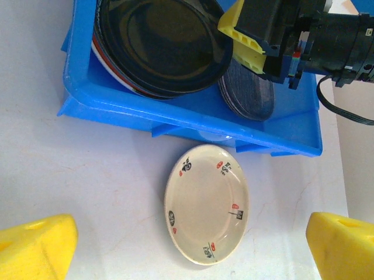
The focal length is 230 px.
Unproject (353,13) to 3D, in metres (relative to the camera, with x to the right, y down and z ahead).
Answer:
(0.405, -0.310, 0.556)

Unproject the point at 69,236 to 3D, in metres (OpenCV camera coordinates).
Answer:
(-0.047, 0.038, 0.090)

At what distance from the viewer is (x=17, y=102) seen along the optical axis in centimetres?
19.5

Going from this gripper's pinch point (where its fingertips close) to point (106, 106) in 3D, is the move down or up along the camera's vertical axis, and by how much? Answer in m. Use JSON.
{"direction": "up", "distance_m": 0.057}

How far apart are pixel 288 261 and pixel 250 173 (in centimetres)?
18.5

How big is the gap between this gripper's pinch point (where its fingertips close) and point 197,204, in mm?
210

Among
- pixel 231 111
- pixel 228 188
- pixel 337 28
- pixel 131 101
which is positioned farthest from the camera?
pixel 231 111

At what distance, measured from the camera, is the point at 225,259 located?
316mm

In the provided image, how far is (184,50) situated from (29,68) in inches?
5.97

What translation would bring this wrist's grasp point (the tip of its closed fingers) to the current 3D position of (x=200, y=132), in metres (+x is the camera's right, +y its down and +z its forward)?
(0.013, -0.043, 0.152)

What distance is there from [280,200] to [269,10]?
1.108ft

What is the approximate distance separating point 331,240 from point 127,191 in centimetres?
20.1

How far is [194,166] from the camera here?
0.30 meters

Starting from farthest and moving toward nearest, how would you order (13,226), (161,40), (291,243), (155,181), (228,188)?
(291,243) > (228,188) > (155,181) > (161,40) > (13,226)

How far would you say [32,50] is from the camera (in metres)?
0.21

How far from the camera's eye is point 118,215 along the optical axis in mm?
234

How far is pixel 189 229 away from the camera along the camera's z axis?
0.925 feet

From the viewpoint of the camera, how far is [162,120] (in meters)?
0.18

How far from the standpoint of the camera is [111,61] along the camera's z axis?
216mm

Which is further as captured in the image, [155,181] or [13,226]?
[155,181]

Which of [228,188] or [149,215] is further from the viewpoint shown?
[228,188]

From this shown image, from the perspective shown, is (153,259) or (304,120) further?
(304,120)

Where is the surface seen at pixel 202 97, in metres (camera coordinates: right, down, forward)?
(0.021, -0.060, 0.331)

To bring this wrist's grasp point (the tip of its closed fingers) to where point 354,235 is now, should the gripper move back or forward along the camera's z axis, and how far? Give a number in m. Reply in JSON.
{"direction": "back", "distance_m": 0.023}

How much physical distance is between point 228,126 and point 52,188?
168 millimetres

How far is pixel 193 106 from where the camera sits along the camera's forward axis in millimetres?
318

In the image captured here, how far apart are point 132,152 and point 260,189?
244mm
